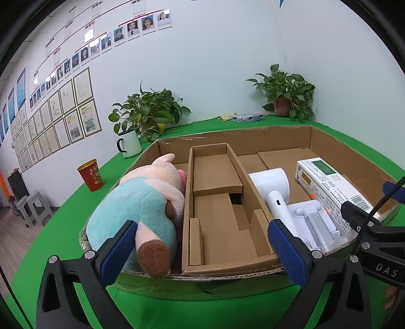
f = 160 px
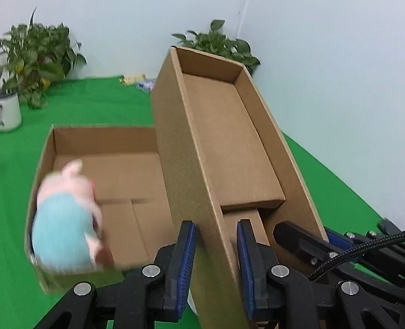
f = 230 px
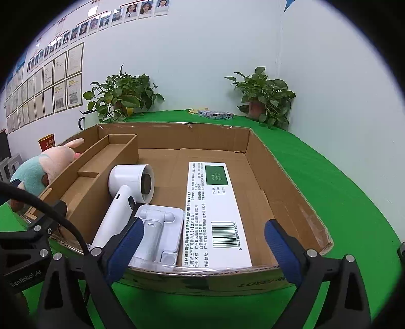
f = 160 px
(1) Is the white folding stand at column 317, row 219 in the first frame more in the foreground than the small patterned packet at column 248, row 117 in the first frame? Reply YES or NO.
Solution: YES
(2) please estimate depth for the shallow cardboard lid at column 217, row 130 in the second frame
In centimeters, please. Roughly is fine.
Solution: 18 centimeters
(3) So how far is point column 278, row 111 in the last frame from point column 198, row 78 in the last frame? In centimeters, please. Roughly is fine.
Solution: 60 centimeters
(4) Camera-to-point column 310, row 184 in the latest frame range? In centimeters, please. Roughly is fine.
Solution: 29 centimeters
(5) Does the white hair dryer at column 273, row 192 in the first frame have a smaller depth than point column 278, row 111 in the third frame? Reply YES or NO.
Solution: YES
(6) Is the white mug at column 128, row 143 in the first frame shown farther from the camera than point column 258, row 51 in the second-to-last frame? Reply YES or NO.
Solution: NO
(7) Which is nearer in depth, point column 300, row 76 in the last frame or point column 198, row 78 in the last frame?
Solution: Point column 300, row 76 in the last frame
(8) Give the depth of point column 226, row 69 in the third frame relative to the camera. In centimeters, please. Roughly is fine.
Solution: 93 centimeters
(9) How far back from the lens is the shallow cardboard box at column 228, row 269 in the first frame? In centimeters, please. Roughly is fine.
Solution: 9 centimeters
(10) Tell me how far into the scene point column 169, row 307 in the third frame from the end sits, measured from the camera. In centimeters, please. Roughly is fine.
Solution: 12 centimeters
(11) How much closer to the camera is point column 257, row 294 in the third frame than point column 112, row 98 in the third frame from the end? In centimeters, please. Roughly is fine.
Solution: 93 centimeters
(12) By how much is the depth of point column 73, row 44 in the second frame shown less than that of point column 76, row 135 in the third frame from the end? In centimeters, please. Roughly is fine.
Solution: 22 centimeters
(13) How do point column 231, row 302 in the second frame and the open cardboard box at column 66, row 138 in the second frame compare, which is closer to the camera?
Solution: Point column 231, row 302 in the second frame
